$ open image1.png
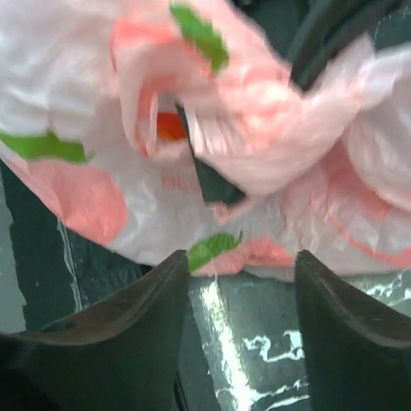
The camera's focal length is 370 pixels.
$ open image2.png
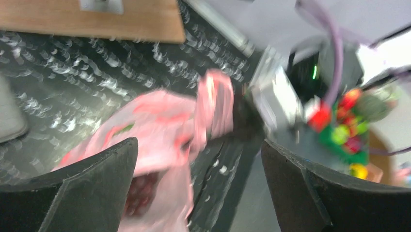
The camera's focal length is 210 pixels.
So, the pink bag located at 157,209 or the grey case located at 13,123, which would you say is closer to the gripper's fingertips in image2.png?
the pink bag
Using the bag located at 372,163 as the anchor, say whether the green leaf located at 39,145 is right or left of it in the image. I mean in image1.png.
left
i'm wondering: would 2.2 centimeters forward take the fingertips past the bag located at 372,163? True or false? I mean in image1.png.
false
